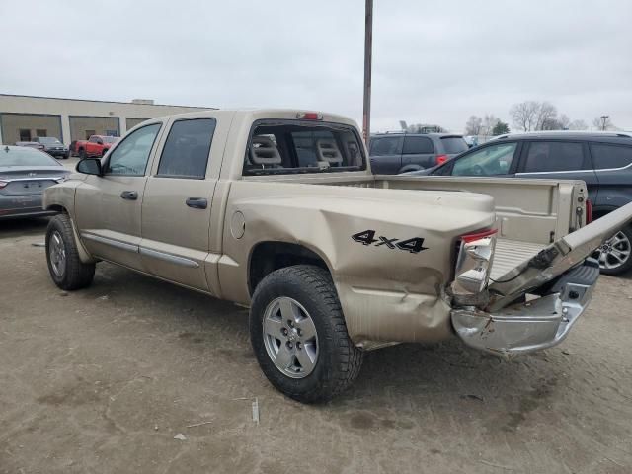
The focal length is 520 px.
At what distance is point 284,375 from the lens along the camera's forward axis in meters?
3.21

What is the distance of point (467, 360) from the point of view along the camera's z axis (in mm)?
3867

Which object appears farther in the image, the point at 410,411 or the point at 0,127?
the point at 0,127

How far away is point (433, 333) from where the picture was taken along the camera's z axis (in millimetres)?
2633

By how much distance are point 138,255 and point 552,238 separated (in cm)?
327

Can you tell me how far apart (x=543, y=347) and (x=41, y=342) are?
3629mm

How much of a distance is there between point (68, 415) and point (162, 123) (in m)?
2.43

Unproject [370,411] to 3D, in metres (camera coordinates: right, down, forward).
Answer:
(0.33, 1.04, 3.13)

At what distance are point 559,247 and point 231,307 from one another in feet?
10.8

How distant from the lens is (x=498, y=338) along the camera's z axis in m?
2.65

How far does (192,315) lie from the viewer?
15.6 feet

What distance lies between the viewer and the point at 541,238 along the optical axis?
3895mm

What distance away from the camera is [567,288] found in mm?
2889

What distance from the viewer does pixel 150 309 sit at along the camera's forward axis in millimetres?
4918

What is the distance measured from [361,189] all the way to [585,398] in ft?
6.46

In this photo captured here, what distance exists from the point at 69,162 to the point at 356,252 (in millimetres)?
36792

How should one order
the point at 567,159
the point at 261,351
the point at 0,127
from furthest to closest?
the point at 0,127
the point at 567,159
the point at 261,351

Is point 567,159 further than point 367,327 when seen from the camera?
Yes

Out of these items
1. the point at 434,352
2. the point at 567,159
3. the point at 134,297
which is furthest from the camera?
the point at 567,159

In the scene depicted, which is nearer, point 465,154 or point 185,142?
point 185,142

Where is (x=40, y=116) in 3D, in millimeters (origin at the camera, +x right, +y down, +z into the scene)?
(-27409, -12056, 52156)

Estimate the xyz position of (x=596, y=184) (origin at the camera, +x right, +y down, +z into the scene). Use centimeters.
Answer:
(330, -62, 616)

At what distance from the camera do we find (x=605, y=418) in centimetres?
307
